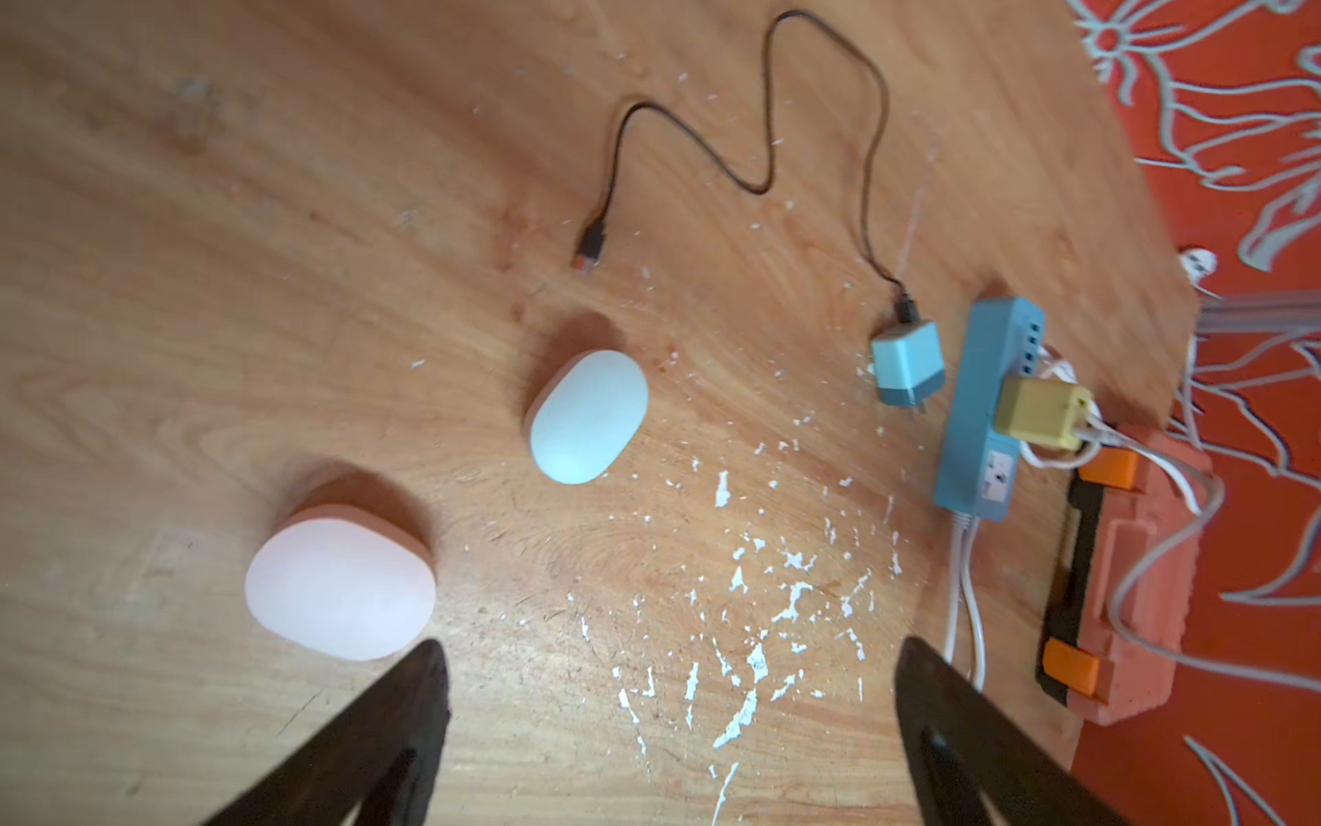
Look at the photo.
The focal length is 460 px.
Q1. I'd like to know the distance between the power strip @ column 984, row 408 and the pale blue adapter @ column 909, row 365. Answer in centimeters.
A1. 10.0 centimeters

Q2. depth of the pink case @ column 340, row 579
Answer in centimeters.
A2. 16.3 centimeters

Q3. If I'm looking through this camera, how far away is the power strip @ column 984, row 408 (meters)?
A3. 0.347 meters

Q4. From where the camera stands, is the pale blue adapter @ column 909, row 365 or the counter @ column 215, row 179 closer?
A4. the counter

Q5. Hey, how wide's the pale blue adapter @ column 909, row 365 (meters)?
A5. 0.045 meters

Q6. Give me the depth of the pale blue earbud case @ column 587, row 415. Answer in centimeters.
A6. 19.7 centimeters

